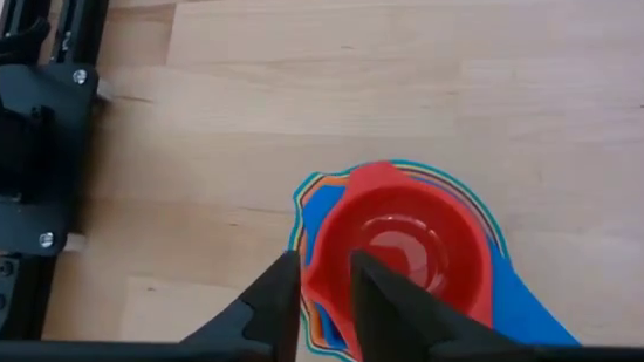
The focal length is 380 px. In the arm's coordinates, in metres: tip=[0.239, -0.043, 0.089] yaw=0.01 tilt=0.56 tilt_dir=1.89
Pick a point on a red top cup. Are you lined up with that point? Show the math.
Red top cup: at (408, 252)
Going straight down, the gripper lands at: (331, 265)
Gap right in the image ≈ 0.028 m
Gap up in the image ≈ 0.005 m
Image right, in the arm's axes = (cos(yaw), sin(yaw)) = (cos(0.01), sin(0.01)) = (1.000, 0.010)
Image up, in the arm's axes = (-sin(yaw), cos(yaw)) = (-0.010, 1.000)
Move = gap right * image right + gap up * image up = 0.028 * (1.000, 0.010) + 0.005 * (-0.010, 1.000) = (0.028, 0.005) m
New position = tip + move = (0.239, -0.043) + (0.028, 0.005) = (0.267, -0.038) m
Length of the move = sqrt(0.028^2 + 0.005^2) = 0.028 m
Lined up (within 0.02 m)? 0.028 >= 0.02, so no
